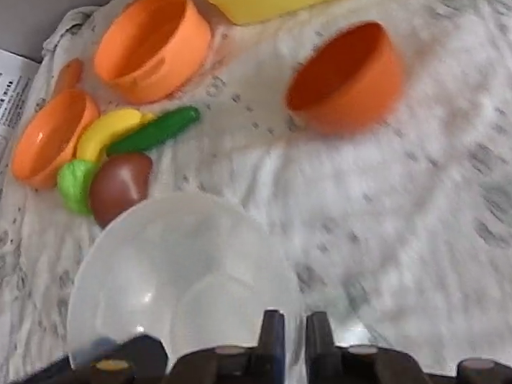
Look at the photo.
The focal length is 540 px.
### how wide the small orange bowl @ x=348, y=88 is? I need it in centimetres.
5.8 cm

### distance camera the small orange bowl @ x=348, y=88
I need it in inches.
9.7 in

